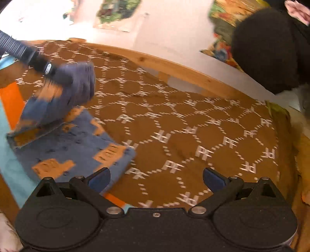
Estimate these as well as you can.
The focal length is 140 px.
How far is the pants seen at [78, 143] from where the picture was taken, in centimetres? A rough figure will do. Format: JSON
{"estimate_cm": 26}
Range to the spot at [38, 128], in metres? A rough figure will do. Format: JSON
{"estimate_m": 0.23}
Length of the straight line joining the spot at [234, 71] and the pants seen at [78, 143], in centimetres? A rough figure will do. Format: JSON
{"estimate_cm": 63}
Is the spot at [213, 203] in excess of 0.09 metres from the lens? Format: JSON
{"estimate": false}
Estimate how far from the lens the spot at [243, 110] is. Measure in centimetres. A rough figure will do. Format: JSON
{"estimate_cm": 39}
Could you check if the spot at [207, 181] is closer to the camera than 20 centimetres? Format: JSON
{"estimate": true}
